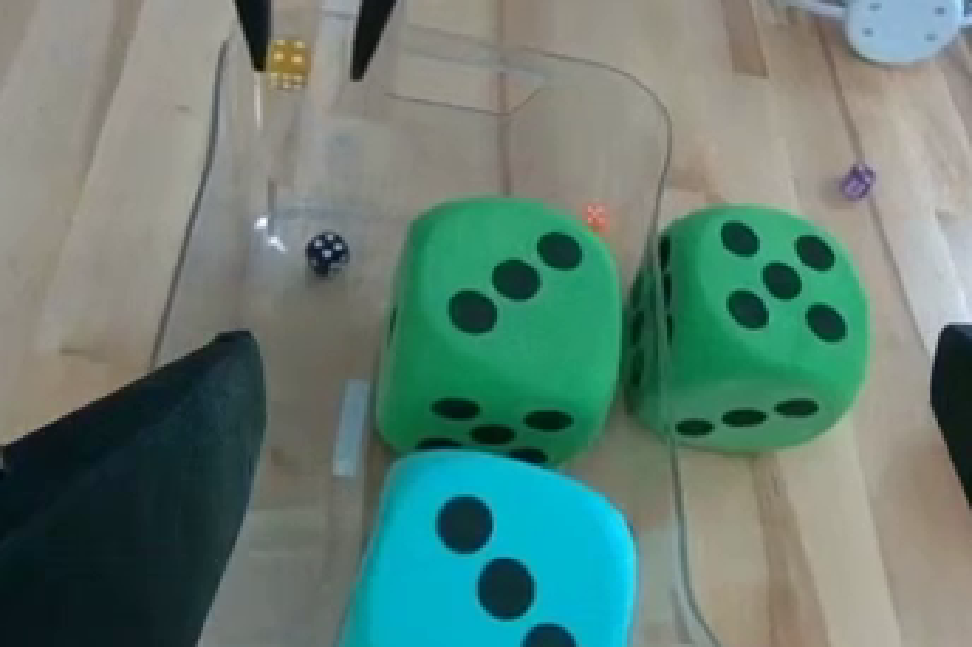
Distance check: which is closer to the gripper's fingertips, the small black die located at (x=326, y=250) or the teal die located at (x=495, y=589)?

The teal die.

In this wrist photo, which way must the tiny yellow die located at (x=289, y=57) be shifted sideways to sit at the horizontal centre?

Right.

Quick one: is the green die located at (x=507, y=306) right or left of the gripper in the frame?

Left.

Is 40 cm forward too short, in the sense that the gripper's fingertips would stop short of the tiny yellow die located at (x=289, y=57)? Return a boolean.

False

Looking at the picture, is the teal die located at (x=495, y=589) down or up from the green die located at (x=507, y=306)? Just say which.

Down.

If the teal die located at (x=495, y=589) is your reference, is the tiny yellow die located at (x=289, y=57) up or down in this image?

Up.

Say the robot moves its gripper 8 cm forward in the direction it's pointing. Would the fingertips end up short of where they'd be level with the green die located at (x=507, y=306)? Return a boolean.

True

